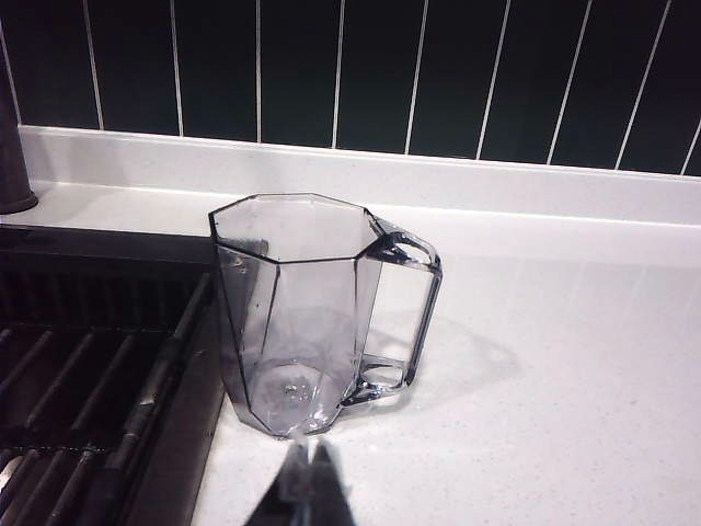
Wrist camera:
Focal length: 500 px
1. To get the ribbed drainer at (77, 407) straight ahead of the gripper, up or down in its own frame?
down
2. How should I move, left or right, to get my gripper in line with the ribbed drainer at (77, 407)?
left
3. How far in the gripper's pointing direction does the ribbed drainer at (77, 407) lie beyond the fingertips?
17.0 cm
